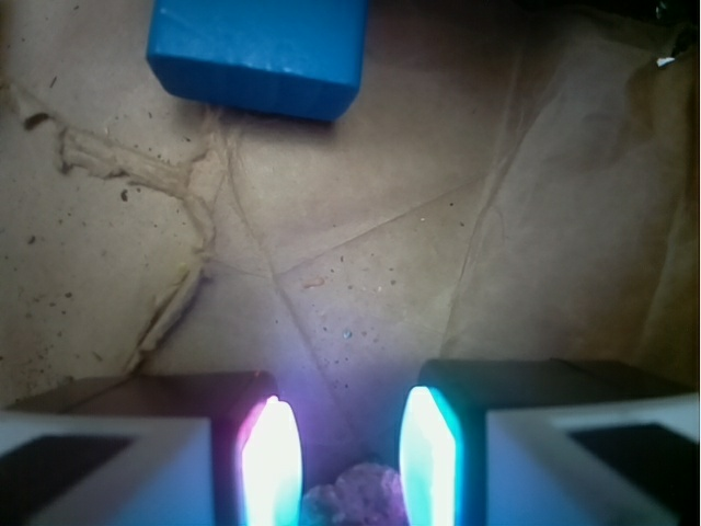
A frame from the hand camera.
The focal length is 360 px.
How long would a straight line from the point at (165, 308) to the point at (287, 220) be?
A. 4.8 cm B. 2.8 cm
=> B
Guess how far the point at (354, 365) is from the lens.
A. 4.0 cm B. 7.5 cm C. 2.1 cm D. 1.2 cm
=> B
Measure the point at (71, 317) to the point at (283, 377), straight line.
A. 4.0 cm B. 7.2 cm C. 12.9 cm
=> A
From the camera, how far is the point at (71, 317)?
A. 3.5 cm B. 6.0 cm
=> B
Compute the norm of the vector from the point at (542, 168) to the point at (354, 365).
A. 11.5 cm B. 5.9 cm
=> B
